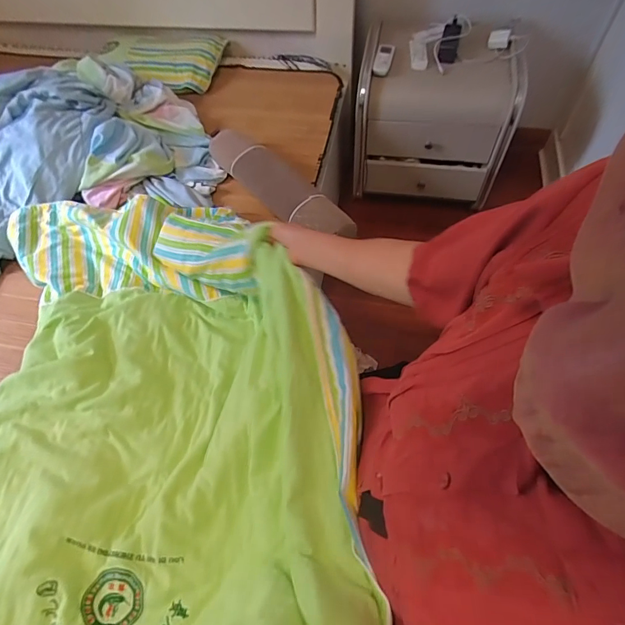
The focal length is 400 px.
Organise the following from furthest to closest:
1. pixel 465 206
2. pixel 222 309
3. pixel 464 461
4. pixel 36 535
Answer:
pixel 465 206, pixel 222 309, pixel 36 535, pixel 464 461

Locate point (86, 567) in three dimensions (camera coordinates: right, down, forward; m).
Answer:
(-0.343, 0.386, 0.610)

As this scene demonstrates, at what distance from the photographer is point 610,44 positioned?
1.157 m

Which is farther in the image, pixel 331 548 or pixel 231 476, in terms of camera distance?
pixel 231 476

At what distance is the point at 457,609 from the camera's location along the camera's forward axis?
0.909 ft

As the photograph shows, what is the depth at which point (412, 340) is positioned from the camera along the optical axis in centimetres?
122.1

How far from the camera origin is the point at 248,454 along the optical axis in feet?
2.132

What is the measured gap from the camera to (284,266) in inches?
25.48

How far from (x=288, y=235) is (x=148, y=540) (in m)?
0.527

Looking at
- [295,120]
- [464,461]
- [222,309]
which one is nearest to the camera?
[464,461]

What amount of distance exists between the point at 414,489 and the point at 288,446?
0.874 ft

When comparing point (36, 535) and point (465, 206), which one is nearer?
point (36, 535)

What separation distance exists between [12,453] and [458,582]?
0.720 meters

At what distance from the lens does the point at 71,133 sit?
103.4cm

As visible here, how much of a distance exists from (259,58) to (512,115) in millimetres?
887

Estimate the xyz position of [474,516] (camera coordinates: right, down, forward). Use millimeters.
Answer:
(116, 146, 288)

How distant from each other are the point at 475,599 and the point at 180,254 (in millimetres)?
705

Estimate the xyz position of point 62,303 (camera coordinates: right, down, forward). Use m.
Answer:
(-0.510, -0.019, 0.821)

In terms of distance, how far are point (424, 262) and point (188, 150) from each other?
3.017ft

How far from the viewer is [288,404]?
58.8 centimetres

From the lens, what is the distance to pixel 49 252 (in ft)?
3.011

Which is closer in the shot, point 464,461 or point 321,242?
point 464,461

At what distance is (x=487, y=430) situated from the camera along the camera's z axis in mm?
295
